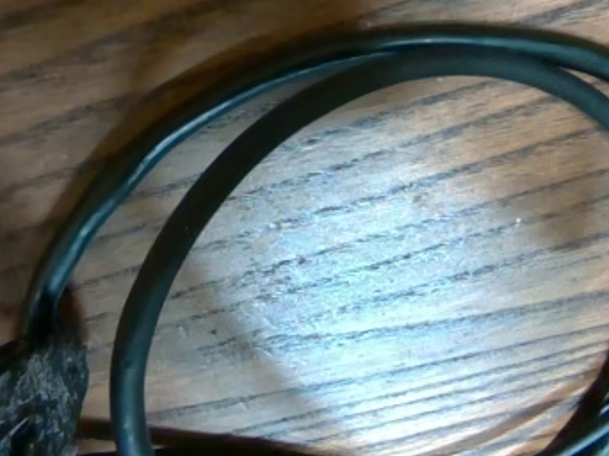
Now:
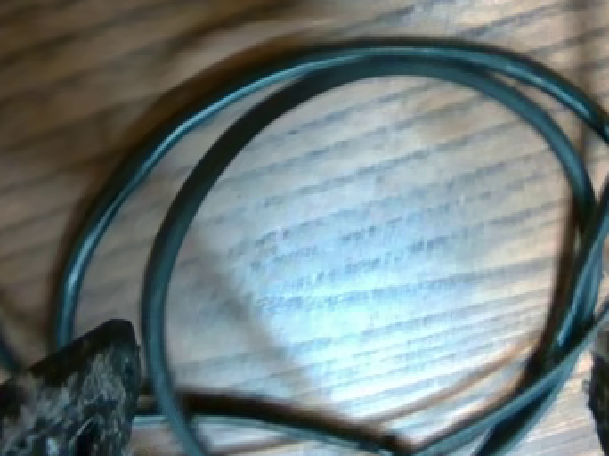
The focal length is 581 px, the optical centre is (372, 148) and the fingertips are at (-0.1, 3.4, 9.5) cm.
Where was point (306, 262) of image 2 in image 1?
[326, 294]
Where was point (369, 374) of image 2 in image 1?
[396, 417]
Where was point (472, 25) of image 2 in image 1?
[546, 7]
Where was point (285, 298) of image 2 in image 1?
[300, 335]
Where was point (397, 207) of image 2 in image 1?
[439, 231]
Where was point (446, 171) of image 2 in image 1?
[501, 189]
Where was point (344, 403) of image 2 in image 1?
[366, 447]
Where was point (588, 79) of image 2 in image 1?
out of view
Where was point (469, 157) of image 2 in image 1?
[530, 172]
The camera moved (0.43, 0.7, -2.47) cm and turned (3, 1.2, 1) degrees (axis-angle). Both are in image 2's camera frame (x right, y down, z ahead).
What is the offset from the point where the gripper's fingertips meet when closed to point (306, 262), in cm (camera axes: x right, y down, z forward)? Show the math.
Match in image 1: (326, 294)
Lens distortion: small
With the camera's turn undone = (326, 294) rotated by (-3, -1.2, -1) degrees = (316, 328)
Parallax in y = 328 − 262 = 66 px
Pixels from centre = 328 − 148 = 180 px
Depth = (focal length × move down − pixels from centre × move ahead) ÷ parallax = (581 × 0.7 − 180 × (-2.47)) ÷ 66 = (406.7 − (-444.6)) ÷ 66 = 851.3 ÷ 66 = 12.9 cm
Right of the camera = (x − centre x) × depth ÷ focal length = (306 − 372) × 12.9 ÷ 581 = -1.5 cm
Down from the camera = (y − centre y) × depth ÷ focal length = (262 − 148) × 12.9 ÷ 581 = 2.5 cm
From the fingertips = (right, down, depth) − fingertips = (-1.5, 2.5, 12.9) − (-0.1, 3.4, 9.5) = (-1.4, -0.9, 3.4) cm
Between the fingers? no
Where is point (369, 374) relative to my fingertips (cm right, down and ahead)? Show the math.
Match in image 1: (396, 417)
Lens distortion: small
With the camera's turn undone = (396, 417) rotated by (-3, -1.2, -1) degrees = (389, 454)
Parallax in y = 454 − 374 = 80 px
Pixels from centre = 454 − 148 = 306 px
Depth = (focal length × move down − pixels from centre × move ahead) ÷ parallax = (581 × 0.7 − 306 × (-2.47)) ÷ 80 = (406.7 − (-755.82)) ÷ 80 = 1162.52 ÷ 80 = 14.5 cm
Right of the camera = (x − centre x) × depth ÷ focal length = (369 − 372) × 14.5 ÷ 581 = -0.1 cm
Down from the camera = (y − centre y) × depth ÷ focal length = (374 − 148) × 14.5 ÷ 581 = 5.6 cm
From the fingertips = (right, down, depth) − fingertips = (-0.1, 5.6, 14.5) − (-0.1, 3.4, 9.5) = (0.0, 2.2, 5.0) cm
Between the fingers? no
